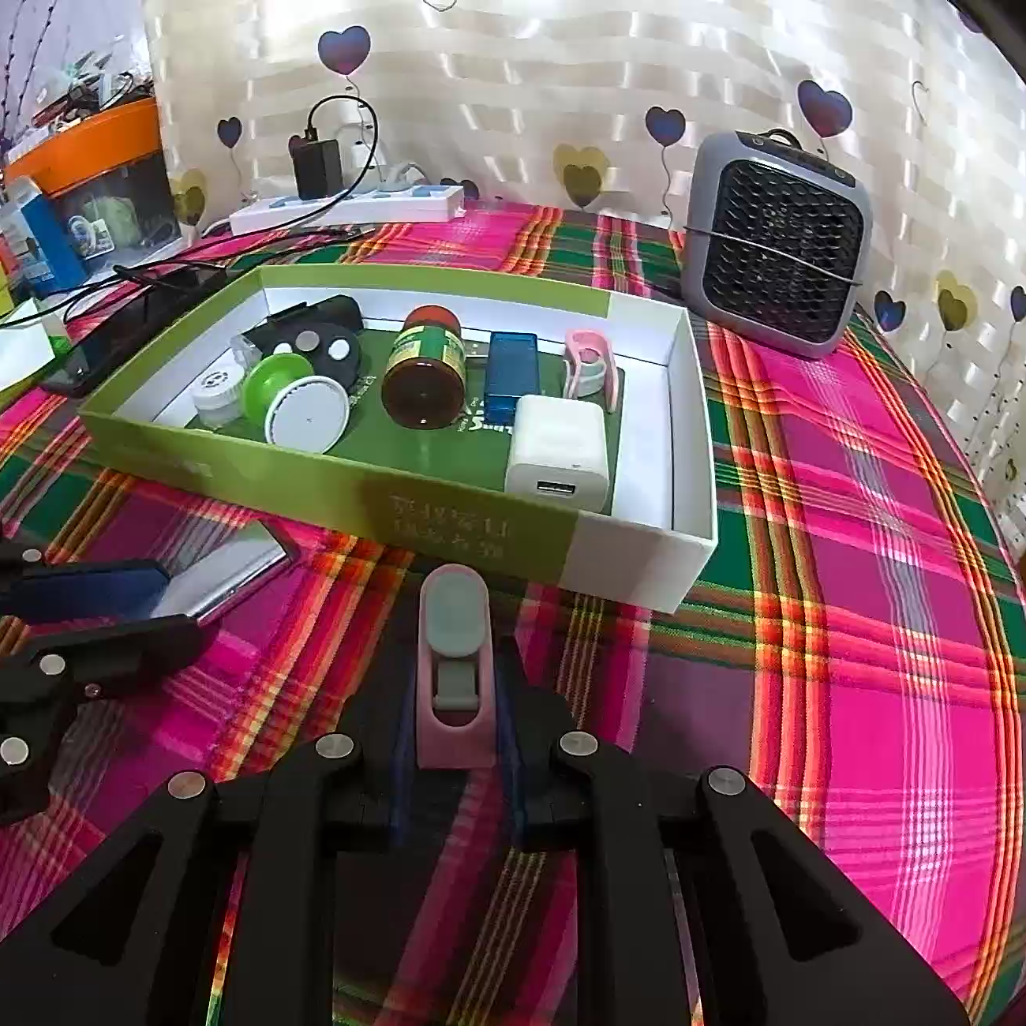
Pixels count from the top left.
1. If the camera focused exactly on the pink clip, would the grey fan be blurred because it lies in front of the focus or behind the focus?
Behind the focus
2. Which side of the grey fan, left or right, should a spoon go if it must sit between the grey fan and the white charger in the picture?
Left
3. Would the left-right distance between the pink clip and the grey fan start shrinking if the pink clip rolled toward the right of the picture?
Yes
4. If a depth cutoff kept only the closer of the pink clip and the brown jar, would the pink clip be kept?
Yes
